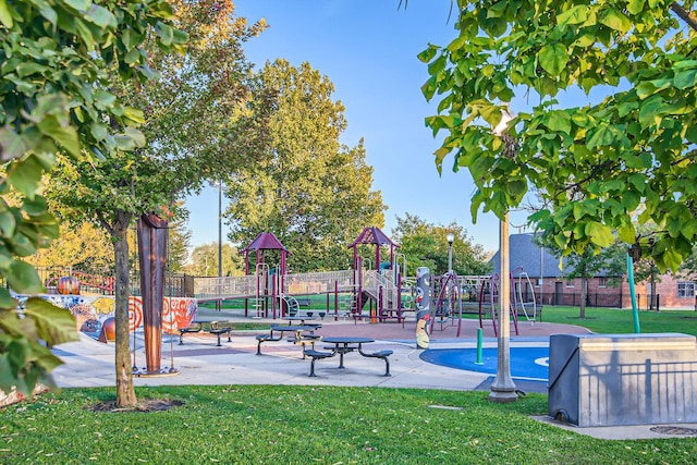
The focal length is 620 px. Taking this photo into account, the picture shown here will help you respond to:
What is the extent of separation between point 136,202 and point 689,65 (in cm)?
793

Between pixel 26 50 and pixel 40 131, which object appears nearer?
pixel 40 131

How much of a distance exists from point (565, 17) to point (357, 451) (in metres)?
4.70

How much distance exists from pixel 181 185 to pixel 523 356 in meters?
12.2

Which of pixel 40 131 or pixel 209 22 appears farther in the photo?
pixel 209 22

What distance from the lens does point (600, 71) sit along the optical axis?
433cm

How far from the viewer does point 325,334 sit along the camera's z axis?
74.2 ft

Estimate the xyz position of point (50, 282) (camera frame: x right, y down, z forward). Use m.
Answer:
(-12.43, 2.09, 25.89)

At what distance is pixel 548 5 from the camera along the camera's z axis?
13.1 ft

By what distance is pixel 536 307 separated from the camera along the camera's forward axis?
100.0ft

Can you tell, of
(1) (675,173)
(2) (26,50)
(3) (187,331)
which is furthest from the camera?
(3) (187,331)

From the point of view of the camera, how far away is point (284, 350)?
1748 cm

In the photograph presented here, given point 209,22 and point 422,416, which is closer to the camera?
point 422,416

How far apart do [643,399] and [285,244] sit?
37.0 meters

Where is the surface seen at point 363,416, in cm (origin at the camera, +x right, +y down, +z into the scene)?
(19, 241, 812)

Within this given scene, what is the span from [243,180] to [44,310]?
42.9 metres

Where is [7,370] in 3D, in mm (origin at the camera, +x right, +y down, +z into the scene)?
(-700, 284, 1272)

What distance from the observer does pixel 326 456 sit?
604 cm

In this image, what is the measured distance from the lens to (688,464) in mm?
6117

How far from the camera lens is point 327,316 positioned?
34.0m

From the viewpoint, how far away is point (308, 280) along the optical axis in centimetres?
3375

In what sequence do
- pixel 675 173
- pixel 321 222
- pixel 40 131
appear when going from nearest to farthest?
pixel 40 131 < pixel 675 173 < pixel 321 222

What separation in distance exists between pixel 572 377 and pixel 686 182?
5.73 meters
